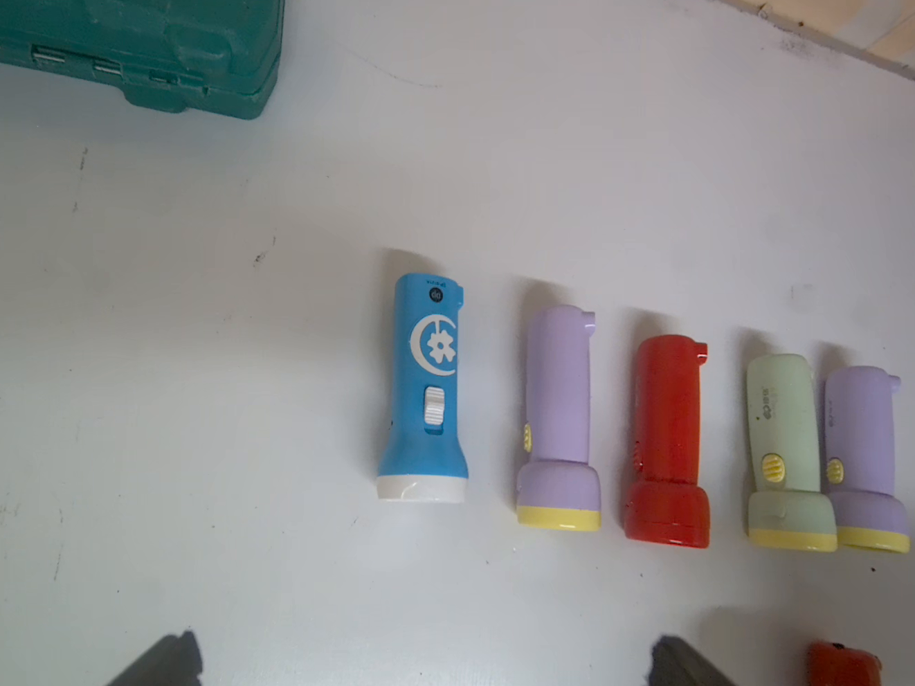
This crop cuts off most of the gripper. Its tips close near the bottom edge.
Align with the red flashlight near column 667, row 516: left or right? right
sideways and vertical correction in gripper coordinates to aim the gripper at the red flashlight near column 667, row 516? 14.0cm right / 8.8cm down
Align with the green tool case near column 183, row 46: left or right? left
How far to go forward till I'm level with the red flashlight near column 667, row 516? approx. 14.7cm
